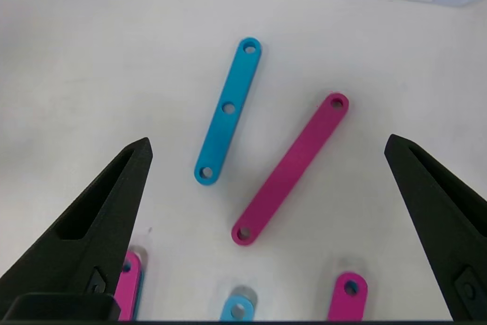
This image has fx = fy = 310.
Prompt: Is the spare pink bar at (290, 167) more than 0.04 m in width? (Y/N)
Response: N

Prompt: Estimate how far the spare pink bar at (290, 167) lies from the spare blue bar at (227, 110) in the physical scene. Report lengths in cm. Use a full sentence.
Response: The real-world distance between the spare blue bar at (227, 110) and the spare pink bar at (290, 167) is approximately 6.5 cm.

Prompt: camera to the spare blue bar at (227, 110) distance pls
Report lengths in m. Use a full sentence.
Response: The spare blue bar at (227, 110) appears at a camera distance of 0.230 m.

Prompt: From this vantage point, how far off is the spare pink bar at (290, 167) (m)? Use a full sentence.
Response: The distance from the camera to the spare pink bar at (290, 167) is 0.209 m.

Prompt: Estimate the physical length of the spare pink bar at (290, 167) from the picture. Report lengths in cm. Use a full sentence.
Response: The maximum extent of the spare pink bar at (290, 167) is roughly 12.7 cm.

